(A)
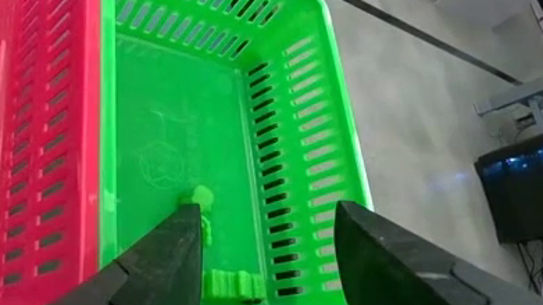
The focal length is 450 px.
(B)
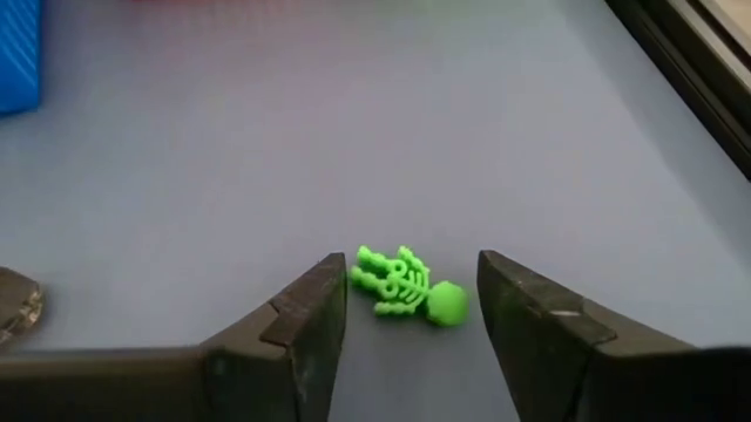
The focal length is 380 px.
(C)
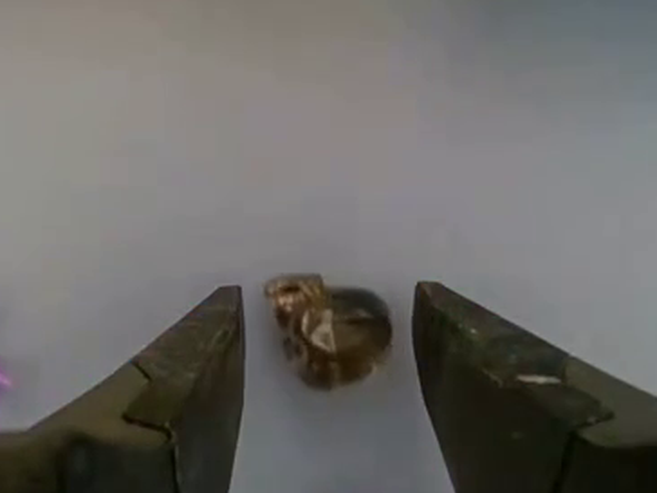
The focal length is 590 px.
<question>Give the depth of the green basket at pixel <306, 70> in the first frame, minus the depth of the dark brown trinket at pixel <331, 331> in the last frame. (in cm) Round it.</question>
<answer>11</answer>
